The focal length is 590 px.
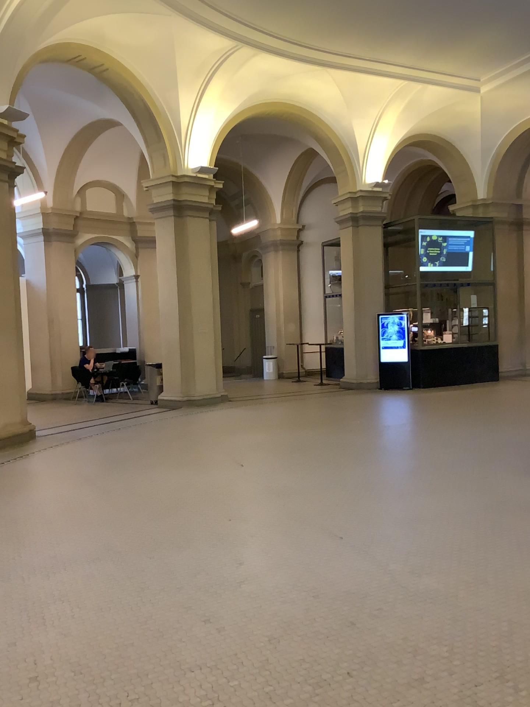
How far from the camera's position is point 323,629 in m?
3.08

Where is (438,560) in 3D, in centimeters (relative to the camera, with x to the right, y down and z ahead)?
(116, 142, 388)

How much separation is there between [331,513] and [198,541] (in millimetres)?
1175

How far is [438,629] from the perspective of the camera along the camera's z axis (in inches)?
119

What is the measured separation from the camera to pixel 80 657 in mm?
2904

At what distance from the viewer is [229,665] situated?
2809mm

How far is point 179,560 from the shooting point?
4.02m

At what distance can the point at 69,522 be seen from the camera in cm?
488

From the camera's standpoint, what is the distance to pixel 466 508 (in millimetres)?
4879

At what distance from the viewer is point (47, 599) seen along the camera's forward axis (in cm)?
352

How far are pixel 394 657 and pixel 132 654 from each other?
4.21 ft

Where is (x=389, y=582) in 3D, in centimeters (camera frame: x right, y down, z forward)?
(77, 145, 359)

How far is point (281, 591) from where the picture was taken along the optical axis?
11.6 feet

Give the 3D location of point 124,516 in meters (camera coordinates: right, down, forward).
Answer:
(-1.19, 1.45, 4.98)
